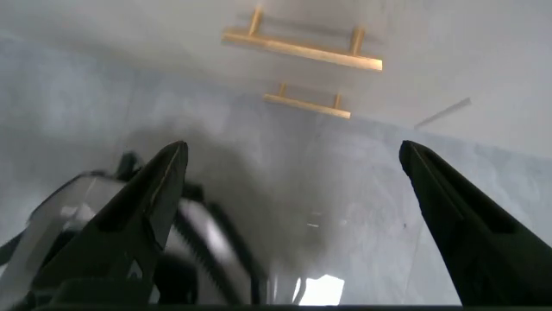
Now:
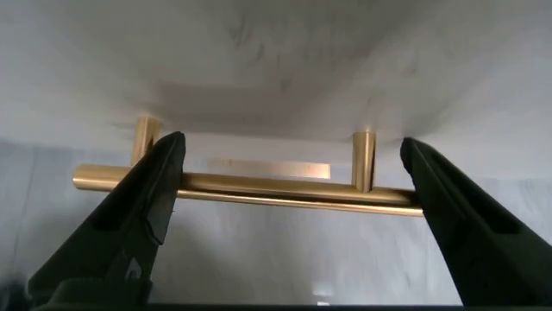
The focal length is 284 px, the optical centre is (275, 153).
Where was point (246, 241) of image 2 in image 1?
[281, 171]
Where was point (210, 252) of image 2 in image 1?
[253, 175]
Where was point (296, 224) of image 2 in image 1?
[322, 165]
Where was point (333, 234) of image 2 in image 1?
[350, 179]
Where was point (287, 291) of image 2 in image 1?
[306, 216]
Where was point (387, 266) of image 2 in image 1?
[389, 212]
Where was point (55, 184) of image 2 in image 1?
[151, 106]
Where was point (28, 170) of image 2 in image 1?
[134, 93]
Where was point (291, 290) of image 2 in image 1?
[309, 216]
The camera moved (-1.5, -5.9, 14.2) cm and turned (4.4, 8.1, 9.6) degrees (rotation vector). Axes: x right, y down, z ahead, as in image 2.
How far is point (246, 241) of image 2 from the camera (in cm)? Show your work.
Match in image 1: (281, 171)
Lens distortion: small
With the camera's turn undone = (281, 171) rotated by (-4.4, -8.1, -9.6) degrees = (246, 195)
Disparity in y = 195 - 241 = -46 px
Pixels from centre = 195 - 153 = 42 px
Depth = (focal length * move down - pixels from centre * move ahead) / disparity = (284 * (-5.9) - 42 * 14.2) / (-46) = (-1675.6 - 596.4) / (-46) = -2272 / (-46) = 49.4 cm
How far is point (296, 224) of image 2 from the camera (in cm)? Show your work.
Match in image 1: (322, 165)
Lens distortion: small
With the camera's turn undone = (322, 165) rotated by (-4.4, -8.1, -9.6) degrees = (285, 182)
Disparity in y = 182 - 224 = -42 px
Pixels from centre = 182 - 153 = 29 px
Depth = (focal length * move down - pixels from centre * move ahead) / disparity = (284 * (-5.9) - 29 * 14.2) / (-42) = (-1675.6 - 411.8) / (-42) = -2087.4 / (-42) = 49.7 cm
